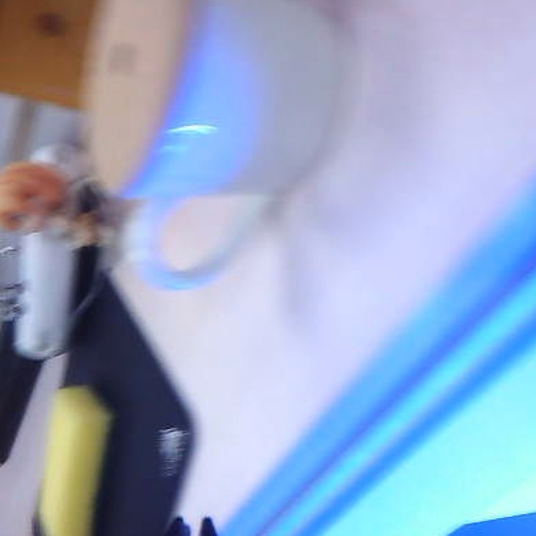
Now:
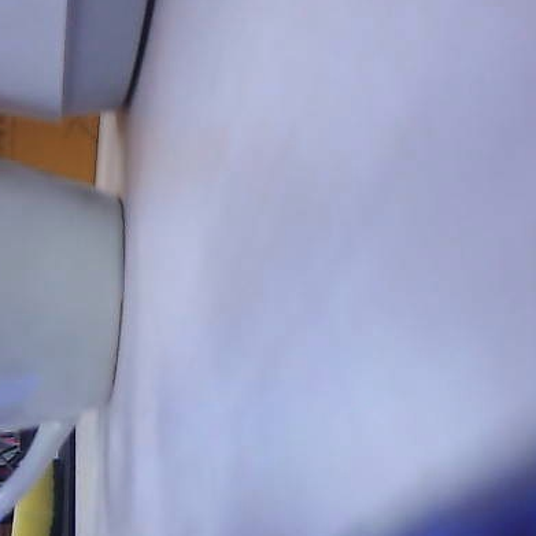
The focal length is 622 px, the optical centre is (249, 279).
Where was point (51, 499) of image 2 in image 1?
[103, 411]
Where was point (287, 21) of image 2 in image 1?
out of view
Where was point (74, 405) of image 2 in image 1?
[299, 149]
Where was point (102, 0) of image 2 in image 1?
out of view
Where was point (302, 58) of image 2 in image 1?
out of view
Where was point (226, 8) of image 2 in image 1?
out of view
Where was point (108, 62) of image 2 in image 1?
out of view
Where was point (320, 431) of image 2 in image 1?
out of view
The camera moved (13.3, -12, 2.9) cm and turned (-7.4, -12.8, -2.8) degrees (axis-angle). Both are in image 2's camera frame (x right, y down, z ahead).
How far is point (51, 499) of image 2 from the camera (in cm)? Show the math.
Match in image 1: (103, 411)
Lens distortion: small
With the camera's turn undone = (103, 411) rotated by (7.4, 12.8, 2.8) degrees = (242, 323)
Disparity in x = 242 - 51 = 191 px
Pixels from centre = 242 - 249 = -7 px
Depth = (focal length × move right - pixels from centre × move ahead) / disparity = (622 × 13.3 - (-7) × 2.9) / 191 = (8272.6 - (-20.3)) / 191 = 8292.9 / 191 = 43.4 cm
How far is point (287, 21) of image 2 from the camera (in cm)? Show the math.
Match in image 1: out of view, so can't triangulate
Depth by eye ≈ 6.1 cm
